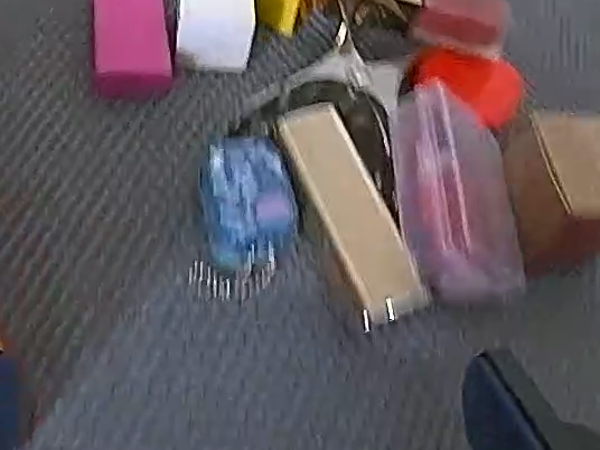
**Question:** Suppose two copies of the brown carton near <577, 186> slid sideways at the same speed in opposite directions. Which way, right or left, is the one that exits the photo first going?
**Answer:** right

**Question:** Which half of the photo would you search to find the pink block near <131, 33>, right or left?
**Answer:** left

